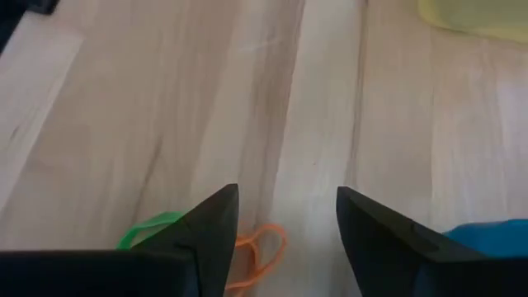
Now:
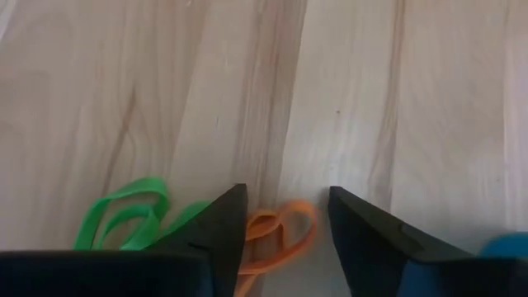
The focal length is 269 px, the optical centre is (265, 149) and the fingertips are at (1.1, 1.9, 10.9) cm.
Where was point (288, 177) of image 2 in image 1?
[277, 210]
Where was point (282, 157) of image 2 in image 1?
[273, 195]
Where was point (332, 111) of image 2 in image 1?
[310, 163]
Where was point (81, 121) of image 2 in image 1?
[115, 165]
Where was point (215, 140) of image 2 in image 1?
[222, 181]
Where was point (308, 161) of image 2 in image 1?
[292, 199]
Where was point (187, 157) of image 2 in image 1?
[199, 196]
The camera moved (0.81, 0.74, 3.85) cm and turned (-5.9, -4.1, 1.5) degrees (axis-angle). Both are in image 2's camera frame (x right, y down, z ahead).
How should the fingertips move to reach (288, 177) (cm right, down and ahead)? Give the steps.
In image 1: (277, 210)
Lens distortion: small
With the camera's turn undone = (277, 210) rotated by (5.9, 4.1, -1.5) degrees = (297, 181)
Parallax in x = 297 - 288 = 9 px, too small to triangulate
Estimated depth ≈ 11.2 cm
Right of the camera = (x - centre x) · depth / focal length = (288 - 265) · 11.2 / 269 = 1.0 cm
Down from the camera = (y - centre y) · depth / focal length = (177 - 149) · 11.2 / 269 = 1.2 cm
From the fingertips = (right, down, depth) - fingertips = (1.0, 1.2, 11.2) - (1.1, 1.9, 10.9) = (-0.1, -0.7, 0.3) cm
Would the fingertips close on that exact spot? maybe
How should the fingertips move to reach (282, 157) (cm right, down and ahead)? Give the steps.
In image 1: (273, 195)
Lens distortion: small, but there's too little parallax to triangulate reliably
Estimated depth ≈ 11.3 cm
Right of the camera = (x - centre x) · depth / focal length = (282 - 265) · 11.3 / 269 = 0.7 cm
Down from the camera = (y - centre y) · depth / focal length = (157 - 149) · 11.3 / 269 = 0.3 cm
From the fingertips = (right, down, depth) - fingertips = (0.7, 0.3, 11.3) - (1.1, 1.9, 10.9) = (-0.4, -1.6, 0.4) cm
Would the fingertips close on that exact spot? maybe
